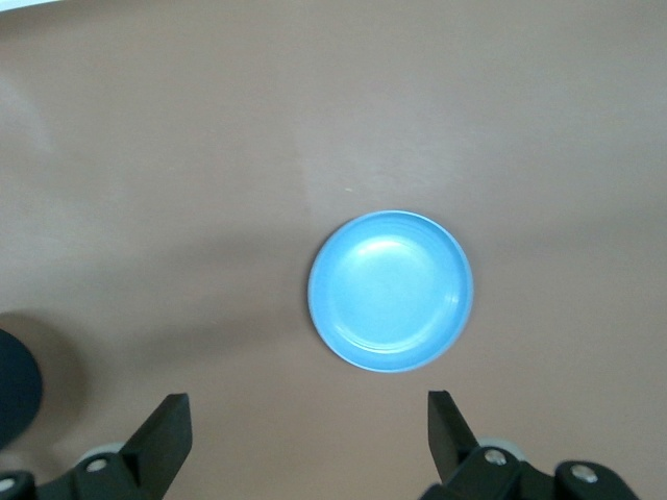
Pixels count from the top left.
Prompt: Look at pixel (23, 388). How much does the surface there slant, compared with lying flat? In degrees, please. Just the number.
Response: 89

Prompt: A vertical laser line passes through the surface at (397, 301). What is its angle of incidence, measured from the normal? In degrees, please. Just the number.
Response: 3

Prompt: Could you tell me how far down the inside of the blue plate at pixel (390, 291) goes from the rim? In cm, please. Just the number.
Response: 1.7

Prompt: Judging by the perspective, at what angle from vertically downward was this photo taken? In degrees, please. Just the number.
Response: 7

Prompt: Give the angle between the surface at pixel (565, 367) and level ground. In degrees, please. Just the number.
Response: 0

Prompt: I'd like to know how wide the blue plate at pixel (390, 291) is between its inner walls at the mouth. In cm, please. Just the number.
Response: 18.7

